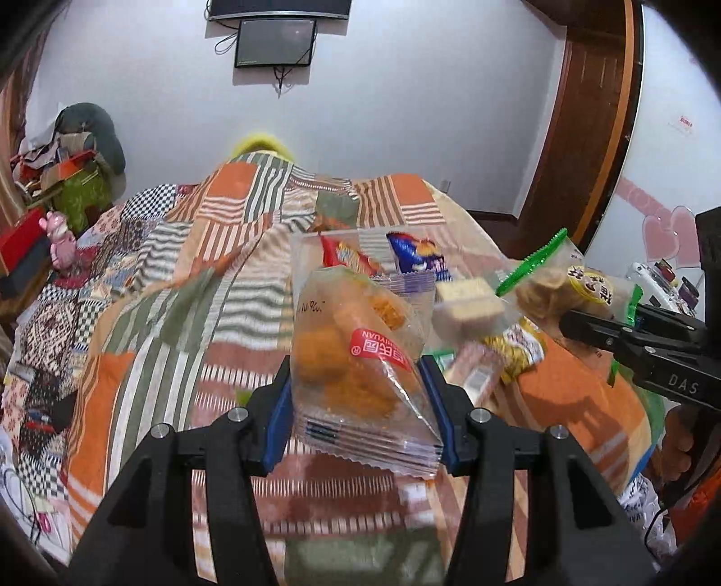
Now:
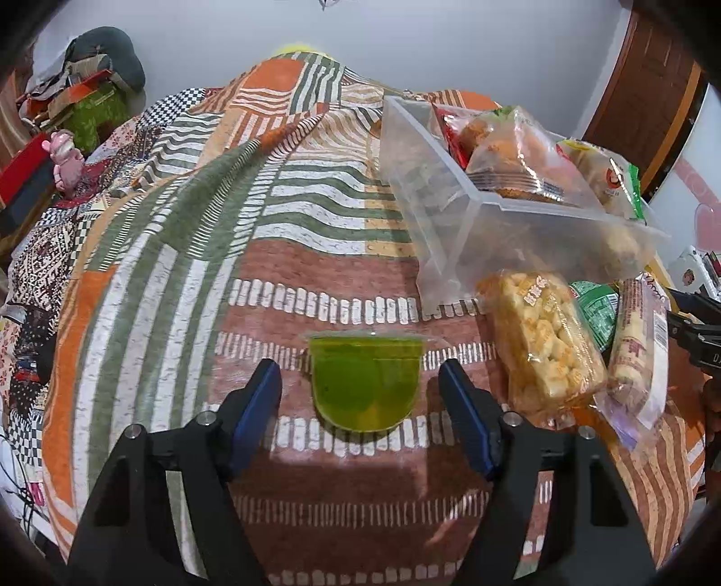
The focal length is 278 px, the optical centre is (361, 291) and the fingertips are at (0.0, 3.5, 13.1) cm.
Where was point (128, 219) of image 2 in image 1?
[131, 319]
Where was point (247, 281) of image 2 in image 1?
[210, 365]
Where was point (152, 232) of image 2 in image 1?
[155, 335]
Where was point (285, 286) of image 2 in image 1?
[229, 369]
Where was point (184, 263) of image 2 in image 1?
[174, 354]
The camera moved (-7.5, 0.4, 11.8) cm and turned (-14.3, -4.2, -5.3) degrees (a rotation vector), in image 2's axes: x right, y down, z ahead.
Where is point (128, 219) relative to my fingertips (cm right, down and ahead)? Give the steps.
Same point in image 1: (131, 319)
Lens distortion: too large to triangulate
Estimated depth ≈ 18.6 cm
Right of the camera ≈ -22.0 cm
Down from the camera ≈ -6.8 cm
From the fingertips = (right, down, depth) - fingertips = (-22.0, -6.8, 18.6) - (0.0, 3.5, 13.1) = (-22.0, -10.3, 5.5) cm
Would closing now pinch that exact spot? no
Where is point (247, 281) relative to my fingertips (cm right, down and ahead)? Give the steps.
Same point in image 1: (210, 365)
Lens distortion: too large to triangulate
Estimated depth ≈ 14.7 cm
Right of the camera ≈ -6.4 cm
Down from the camera ≈ -0.6 cm
From the fingertips = (right, down, depth) - fingertips = (-6.4, -0.6, 14.7) - (0.0, 3.5, 13.1) = (-6.4, -4.1, 1.6) cm
Would closing now pinch that exact spot? no
